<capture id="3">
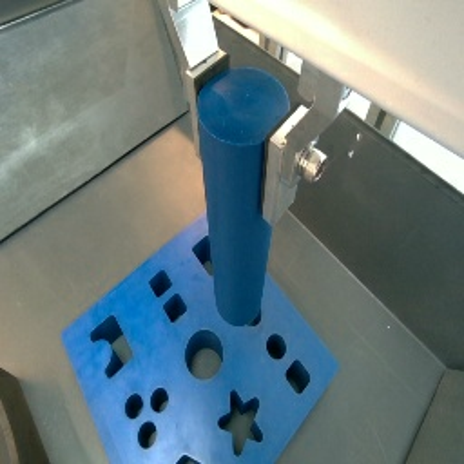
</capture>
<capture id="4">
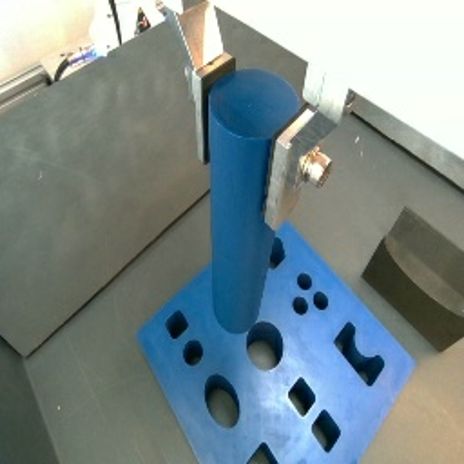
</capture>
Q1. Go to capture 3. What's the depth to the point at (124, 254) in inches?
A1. ~16.7 inches.

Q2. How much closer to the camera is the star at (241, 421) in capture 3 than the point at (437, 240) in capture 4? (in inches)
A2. 3.1 inches.

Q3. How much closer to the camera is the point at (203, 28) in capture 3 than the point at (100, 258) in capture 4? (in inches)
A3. 11.0 inches.

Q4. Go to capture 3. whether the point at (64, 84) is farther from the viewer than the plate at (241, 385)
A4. Yes.

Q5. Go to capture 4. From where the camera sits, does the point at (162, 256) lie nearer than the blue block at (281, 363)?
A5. No.

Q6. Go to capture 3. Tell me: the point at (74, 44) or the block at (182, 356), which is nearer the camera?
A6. The block at (182, 356).

